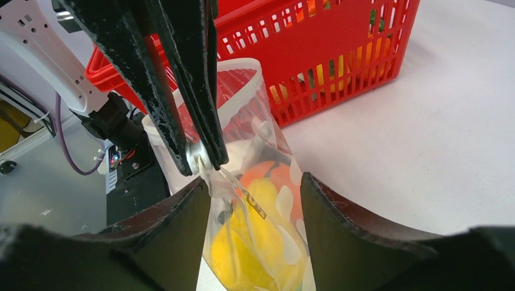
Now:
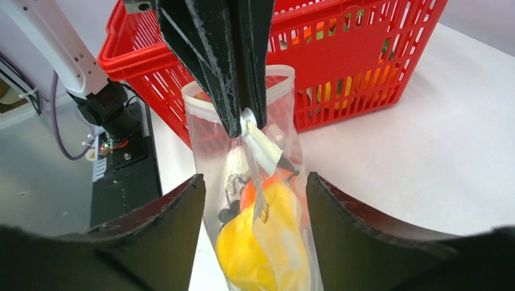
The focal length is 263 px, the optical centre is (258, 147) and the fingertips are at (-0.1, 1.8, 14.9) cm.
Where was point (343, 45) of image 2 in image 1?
[327, 23]
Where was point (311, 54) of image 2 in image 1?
[296, 37]
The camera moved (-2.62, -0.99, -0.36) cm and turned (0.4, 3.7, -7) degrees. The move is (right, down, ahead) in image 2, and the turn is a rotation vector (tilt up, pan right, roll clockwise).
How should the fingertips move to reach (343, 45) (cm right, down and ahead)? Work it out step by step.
In image 1: (327, 23)
Lens distortion: small
Corrected for the turn = (327, 23) rotated by (-0.4, -3.7, 7) degrees = (323, 35)
Parallax in x = 323 - 343 = -20 px
Pixels from centre = 323 - 258 = 65 px
Depth = (focal length * move right - pixels from centre * move ahead) / parallax = (263 * (-2.62) - 65 * (-0.36)) / (-20) = (-689.06 - (-23.4)) / (-20) = -665.66 / (-20) = 33.3 cm
Right of the camera ≈ 10.9 cm
Down from the camera ≈ -13.1 cm
Offset = (right, down, depth) - fingertips = (10.9, -13.1, 33.3) - (-0.1, 1.8, 14.9) = (11.0, -14.9, 18.4) cm
Would closing now pinch that exact spot? no
